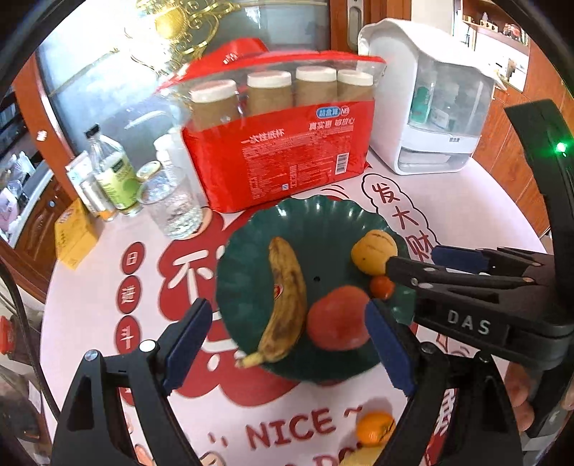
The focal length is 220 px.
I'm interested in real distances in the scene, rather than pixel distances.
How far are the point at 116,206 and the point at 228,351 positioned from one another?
1.144 feet

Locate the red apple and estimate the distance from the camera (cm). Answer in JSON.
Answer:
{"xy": [337, 319], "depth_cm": 17.8}

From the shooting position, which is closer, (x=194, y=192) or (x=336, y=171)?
(x=194, y=192)

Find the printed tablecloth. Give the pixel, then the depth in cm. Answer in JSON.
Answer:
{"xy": [466, 204], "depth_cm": 32.7}

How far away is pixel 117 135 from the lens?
32.0cm

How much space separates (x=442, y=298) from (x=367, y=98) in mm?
297

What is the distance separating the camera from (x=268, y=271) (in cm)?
26.6

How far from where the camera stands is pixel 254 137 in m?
0.241

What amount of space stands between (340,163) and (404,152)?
12.5cm

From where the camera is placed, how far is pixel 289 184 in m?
0.326

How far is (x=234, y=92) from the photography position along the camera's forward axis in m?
0.201

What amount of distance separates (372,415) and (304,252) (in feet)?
0.686

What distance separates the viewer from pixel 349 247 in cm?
27.7

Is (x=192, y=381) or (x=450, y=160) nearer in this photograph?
(x=192, y=381)

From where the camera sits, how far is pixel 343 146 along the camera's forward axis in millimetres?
303

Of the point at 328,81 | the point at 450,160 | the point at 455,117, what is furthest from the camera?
the point at 450,160

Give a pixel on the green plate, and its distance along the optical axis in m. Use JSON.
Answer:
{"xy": [316, 219], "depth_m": 0.300}

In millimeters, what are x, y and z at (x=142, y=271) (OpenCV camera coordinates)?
(-221, 43, 288)

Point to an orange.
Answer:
[375, 427]

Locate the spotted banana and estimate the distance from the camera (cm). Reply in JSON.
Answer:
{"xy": [287, 298], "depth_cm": 21.1}

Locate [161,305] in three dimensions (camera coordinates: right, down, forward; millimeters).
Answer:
(-167, 84, 255)

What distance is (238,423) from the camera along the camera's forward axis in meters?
0.171
